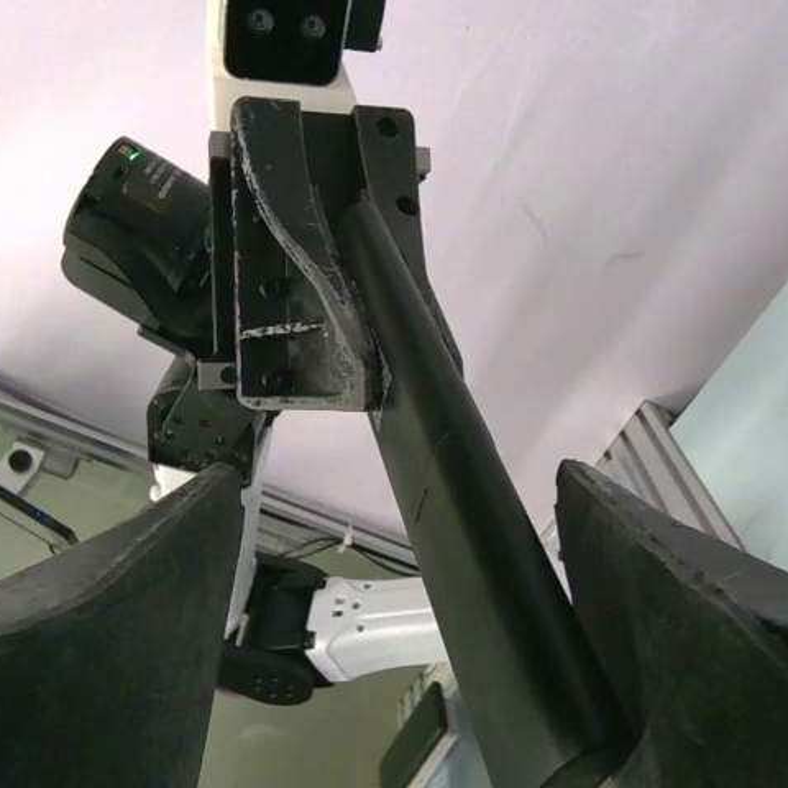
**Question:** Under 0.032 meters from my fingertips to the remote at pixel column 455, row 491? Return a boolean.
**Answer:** true

